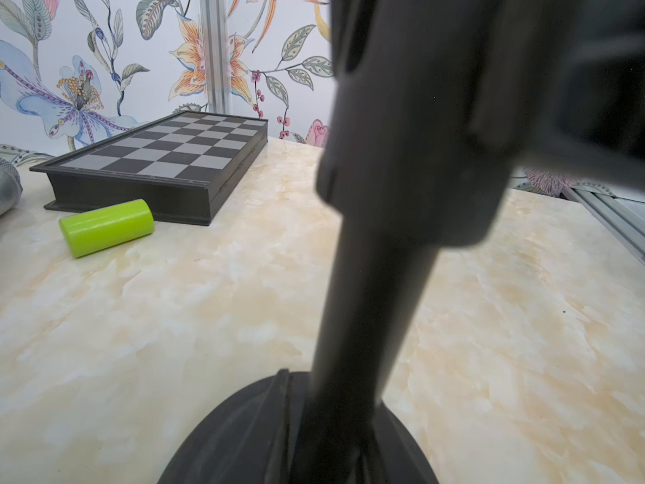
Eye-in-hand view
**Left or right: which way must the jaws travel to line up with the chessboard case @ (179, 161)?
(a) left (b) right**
(a) left

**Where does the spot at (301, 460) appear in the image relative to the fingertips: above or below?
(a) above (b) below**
(b) below

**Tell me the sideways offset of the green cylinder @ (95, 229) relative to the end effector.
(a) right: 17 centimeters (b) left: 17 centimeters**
(b) left: 17 centimeters

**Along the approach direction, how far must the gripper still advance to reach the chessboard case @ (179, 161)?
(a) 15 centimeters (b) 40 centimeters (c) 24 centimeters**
(c) 24 centimeters

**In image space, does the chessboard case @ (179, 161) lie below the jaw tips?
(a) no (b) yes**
(a) no

